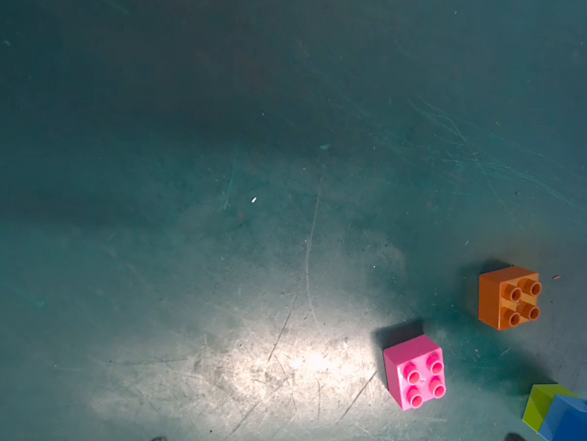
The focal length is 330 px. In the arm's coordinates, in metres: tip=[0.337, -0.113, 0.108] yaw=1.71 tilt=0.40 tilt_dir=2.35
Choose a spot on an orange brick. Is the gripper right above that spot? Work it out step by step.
Orange brick: at (509, 297)
Spot straight below the gripper: (283, 305)
Gap right in the picture ≈ 0.137 m
Gap up in the picture ≈ -0.006 m (as if seen from straight overhead; perspective puts the point's pixel above the landing spot)
Picture right, in the arm's axes = (cos(yaw), sin(yaw)) = (cos(1.71), sin(1.71)) = (-0.139, 0.990)
Picture up, in the arm's axes = (-sin(yaw), cos(yaw)) = (-0.990, -0.139)
Move = gap right × picture right + gap up × picture up = 0.137 × (-0.139, 0.990) + (-0.006) × (-0.990, -0.139) = (-0.013, 0.136) m
Goal = tip + move = (0.337, -0.113) + (-0.013, 0.136) = (0.324, 0.023) m
Distance to move = √((-0.013)² + 0.136²) = 0.137 m
Lined up (within 0.02 m)? 0.137 ≥ 0.02, so no
